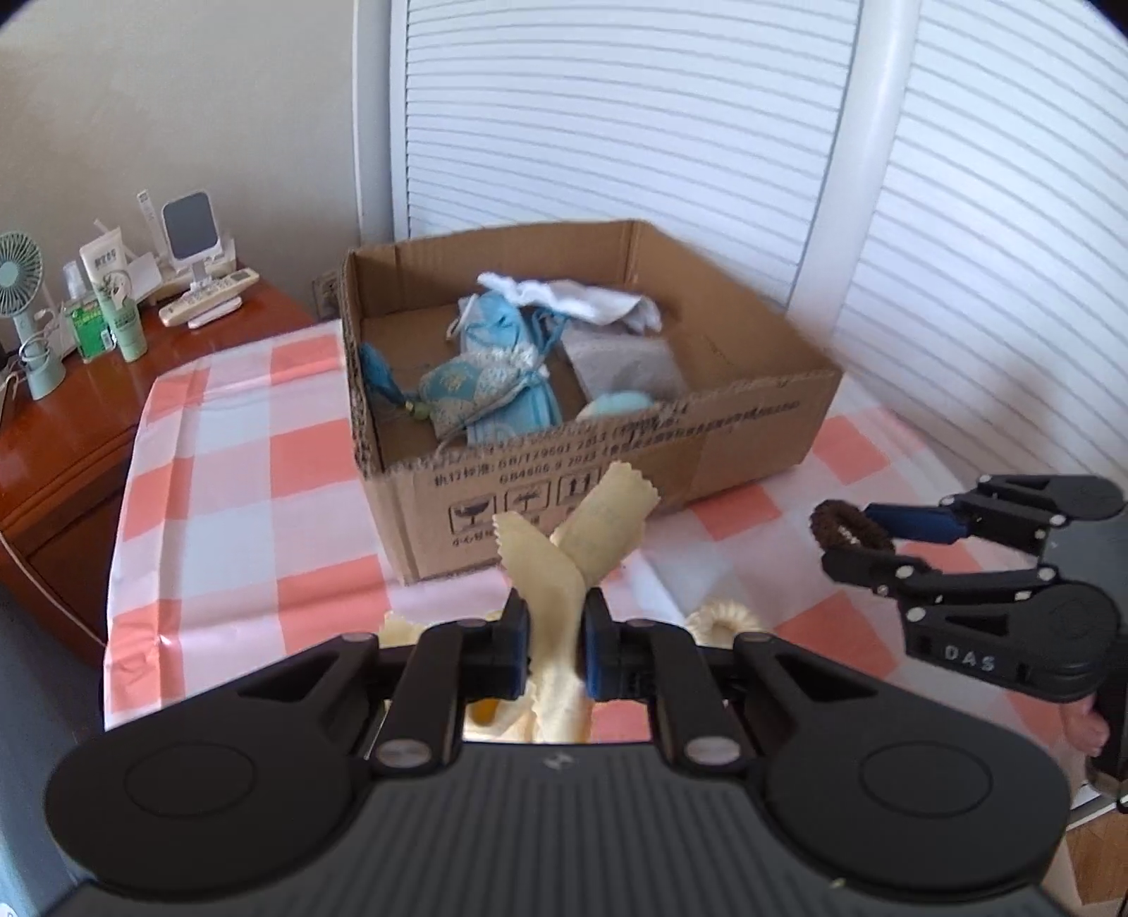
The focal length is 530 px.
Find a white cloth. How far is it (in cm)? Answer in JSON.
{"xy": [589, 304], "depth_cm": 31.4}
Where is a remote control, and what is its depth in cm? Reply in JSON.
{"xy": [194, 304], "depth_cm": 49.2}
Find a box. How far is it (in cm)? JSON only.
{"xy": [749, 415], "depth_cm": 24.8}
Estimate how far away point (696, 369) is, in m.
0.346
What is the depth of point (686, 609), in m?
0.242
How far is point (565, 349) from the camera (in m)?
0.313
